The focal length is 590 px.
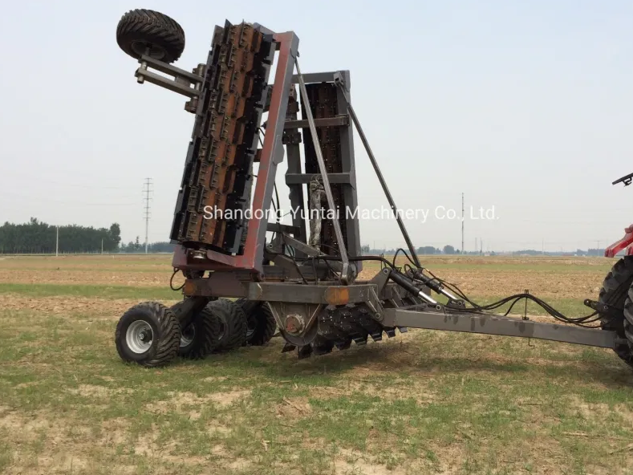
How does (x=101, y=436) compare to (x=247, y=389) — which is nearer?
(x=101, y=436)

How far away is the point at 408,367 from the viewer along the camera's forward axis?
24.7 ft

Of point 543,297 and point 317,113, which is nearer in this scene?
point 317,113

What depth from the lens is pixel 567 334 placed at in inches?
255

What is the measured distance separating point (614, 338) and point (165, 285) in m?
20.6

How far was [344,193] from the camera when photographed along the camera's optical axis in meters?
8.58

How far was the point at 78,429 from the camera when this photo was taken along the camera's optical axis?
501 centimetres

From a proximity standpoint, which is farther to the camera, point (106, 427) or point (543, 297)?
point (543, 297)

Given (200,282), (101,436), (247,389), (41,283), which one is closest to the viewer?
(101,436)

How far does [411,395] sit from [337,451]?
1.83 metres

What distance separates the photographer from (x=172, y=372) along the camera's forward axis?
7.30 m

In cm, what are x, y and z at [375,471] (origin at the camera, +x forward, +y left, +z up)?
(401, -40, -157)

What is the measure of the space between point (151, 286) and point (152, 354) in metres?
16.3

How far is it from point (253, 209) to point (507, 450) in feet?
13.1

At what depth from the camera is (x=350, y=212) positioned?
8.59 m

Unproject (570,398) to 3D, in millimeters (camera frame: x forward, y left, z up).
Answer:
(5733, -2500, -1585)

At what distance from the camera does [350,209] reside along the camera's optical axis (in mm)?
8586

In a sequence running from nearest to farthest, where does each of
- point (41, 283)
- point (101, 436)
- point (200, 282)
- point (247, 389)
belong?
point (101, 436)
point (247, 389)
point (200, 282)
point (41, 283)

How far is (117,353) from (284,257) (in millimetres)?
2759

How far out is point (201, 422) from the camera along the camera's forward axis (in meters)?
5.13

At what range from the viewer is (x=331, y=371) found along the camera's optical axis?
7.39 metres

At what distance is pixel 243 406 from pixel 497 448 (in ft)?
7.87

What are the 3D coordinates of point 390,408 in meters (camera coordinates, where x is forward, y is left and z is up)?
(5.44, -0.68, -1.57)
